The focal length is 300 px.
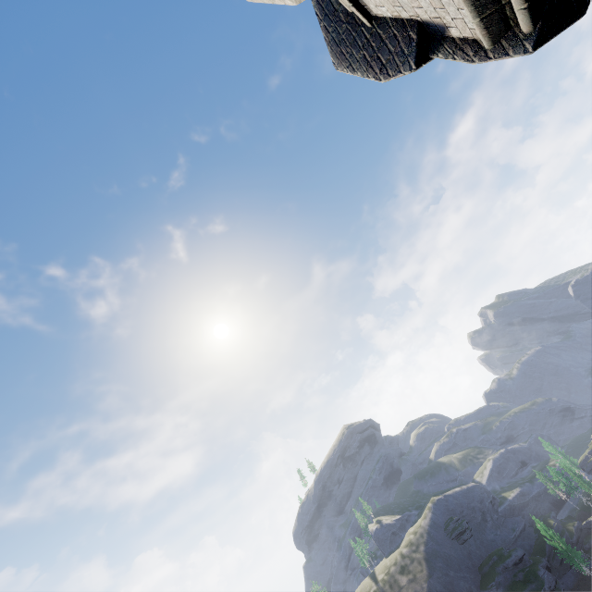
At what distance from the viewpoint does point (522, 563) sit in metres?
72.1

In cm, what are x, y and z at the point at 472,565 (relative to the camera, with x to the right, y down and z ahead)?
(4677, 7157, 7856)

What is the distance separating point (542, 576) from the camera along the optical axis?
67438 millimetres

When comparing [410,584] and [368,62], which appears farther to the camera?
[410,584]

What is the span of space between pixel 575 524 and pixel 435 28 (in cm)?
12373

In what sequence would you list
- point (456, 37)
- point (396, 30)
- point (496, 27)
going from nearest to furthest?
point (496, 27)
point (456, 37)
point (396, 30)

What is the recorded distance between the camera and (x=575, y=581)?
71000 mm

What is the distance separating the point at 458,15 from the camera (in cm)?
321

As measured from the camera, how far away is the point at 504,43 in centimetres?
332

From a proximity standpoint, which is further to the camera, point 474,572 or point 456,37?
point 474,572

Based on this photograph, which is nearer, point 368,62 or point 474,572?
point 368,62

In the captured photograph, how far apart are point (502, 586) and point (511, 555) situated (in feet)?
22.8

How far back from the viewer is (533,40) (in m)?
3.11

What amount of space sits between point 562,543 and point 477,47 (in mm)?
110124

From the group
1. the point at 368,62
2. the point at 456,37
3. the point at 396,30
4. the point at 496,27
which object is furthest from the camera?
the point at 368,62

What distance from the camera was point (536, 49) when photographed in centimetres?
315

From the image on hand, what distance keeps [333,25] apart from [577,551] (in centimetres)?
11129

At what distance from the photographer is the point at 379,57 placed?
441 centimetres

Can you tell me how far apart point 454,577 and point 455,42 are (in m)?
112

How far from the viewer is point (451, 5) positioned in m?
3.10

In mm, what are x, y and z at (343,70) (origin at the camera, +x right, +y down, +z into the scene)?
(826, -3906, 5133)

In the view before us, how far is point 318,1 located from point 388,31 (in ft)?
4.94

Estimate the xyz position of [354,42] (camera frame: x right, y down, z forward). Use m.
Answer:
(0.91, -3.93, 4.59)
